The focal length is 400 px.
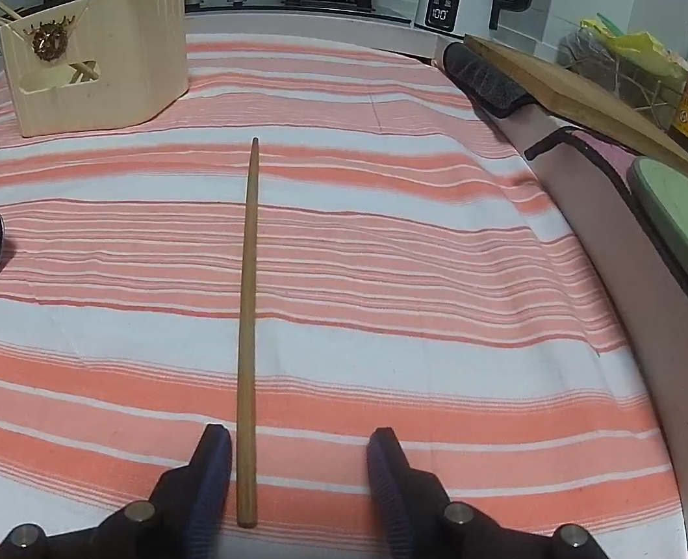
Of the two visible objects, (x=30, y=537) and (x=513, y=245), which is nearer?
(x=30, y=537)

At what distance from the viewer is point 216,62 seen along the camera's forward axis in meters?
0.446

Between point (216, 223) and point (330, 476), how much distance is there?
0.137 meters

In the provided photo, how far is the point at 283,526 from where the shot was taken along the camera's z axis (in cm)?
9.8

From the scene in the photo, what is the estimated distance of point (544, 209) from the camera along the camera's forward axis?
0.779 ft

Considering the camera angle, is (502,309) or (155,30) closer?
(502,309)

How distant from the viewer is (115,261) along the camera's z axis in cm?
16.8

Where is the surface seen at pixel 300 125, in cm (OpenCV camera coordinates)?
(-3.1, -12.1, 29.5)

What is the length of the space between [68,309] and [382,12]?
2.791 ft

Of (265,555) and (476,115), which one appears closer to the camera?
(265,555)

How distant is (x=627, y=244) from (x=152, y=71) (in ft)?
1.168

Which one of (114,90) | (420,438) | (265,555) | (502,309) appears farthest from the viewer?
(114,90)

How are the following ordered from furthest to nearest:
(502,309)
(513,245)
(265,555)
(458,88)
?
(458,88) > (513,245) > (502,309) > (265,555)

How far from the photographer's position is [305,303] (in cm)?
16.2

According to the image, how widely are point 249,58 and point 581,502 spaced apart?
55.8 centimetres

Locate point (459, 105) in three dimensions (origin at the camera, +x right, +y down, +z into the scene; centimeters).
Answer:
(12.6, -18.7, 38.6)

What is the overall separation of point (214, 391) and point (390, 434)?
0.061 m

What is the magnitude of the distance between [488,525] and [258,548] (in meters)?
0.064

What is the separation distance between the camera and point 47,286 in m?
0.151

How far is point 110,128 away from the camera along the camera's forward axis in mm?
284

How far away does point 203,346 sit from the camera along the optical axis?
140 mm

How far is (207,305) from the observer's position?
15.5 cm

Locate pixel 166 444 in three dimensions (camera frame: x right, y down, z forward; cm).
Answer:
(-5.6, 5.2, 11.0)
